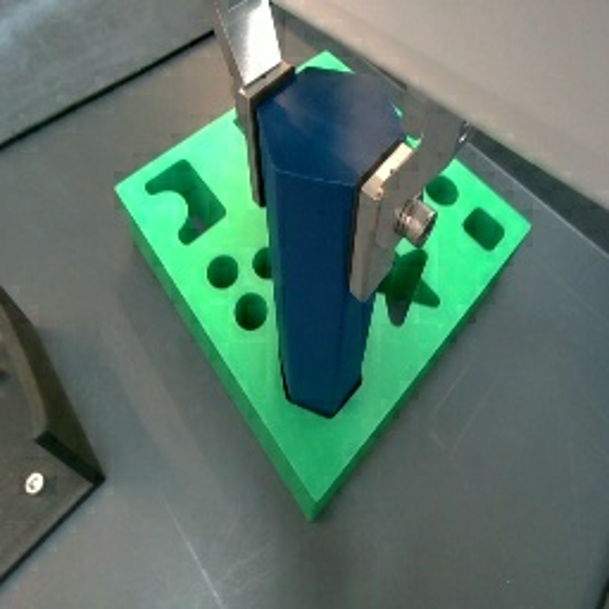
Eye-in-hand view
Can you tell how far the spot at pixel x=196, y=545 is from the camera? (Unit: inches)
9.0 inches
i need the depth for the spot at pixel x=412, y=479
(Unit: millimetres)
249 millimetres
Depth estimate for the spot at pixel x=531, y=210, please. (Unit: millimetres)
357 millimetres
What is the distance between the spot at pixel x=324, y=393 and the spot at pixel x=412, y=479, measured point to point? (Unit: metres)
0.106 metres
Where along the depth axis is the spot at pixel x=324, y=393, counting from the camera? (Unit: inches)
7.3 inches
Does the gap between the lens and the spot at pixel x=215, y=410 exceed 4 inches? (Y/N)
Y
